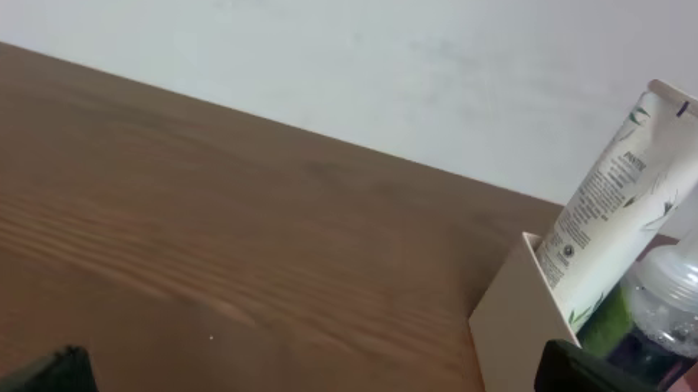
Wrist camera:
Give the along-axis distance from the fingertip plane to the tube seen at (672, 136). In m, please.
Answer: 0.168 metres
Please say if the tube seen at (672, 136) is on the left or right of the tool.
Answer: right
